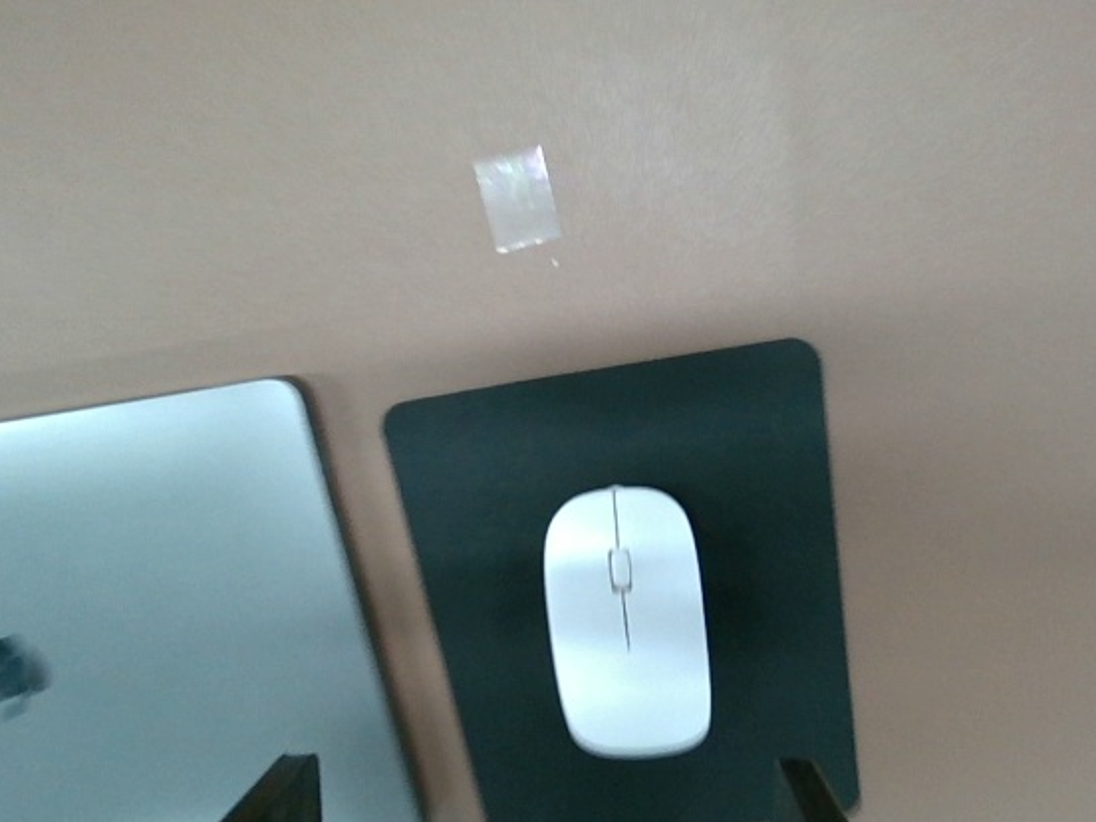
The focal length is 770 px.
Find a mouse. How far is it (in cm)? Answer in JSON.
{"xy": [620, 547], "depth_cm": 28.5}
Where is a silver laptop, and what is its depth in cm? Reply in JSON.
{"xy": [161, 626], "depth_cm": 30.9}
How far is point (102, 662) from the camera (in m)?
0.315
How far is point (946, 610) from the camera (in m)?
0.301
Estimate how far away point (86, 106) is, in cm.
26.3
